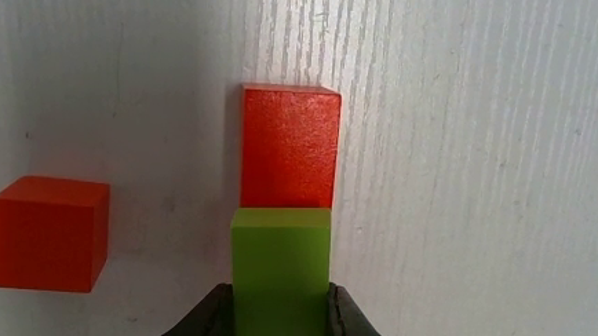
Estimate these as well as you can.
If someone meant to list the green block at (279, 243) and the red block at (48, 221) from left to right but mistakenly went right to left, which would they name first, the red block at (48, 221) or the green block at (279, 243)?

the green block

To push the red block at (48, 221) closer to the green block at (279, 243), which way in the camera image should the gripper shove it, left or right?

right

